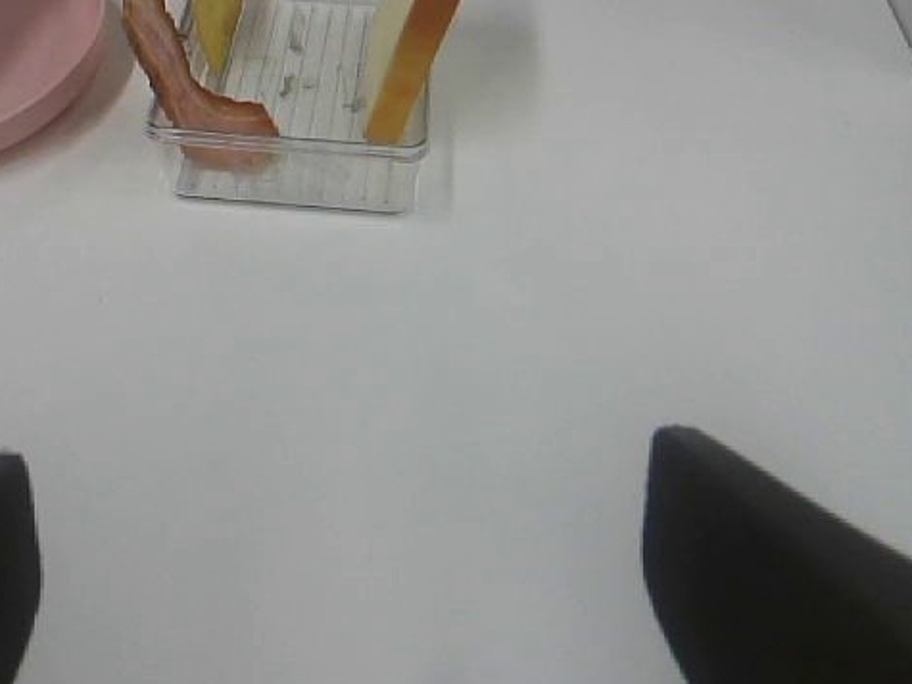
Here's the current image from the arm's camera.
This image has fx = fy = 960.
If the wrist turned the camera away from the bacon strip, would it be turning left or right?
Right
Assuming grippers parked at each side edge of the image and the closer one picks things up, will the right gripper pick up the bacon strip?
No
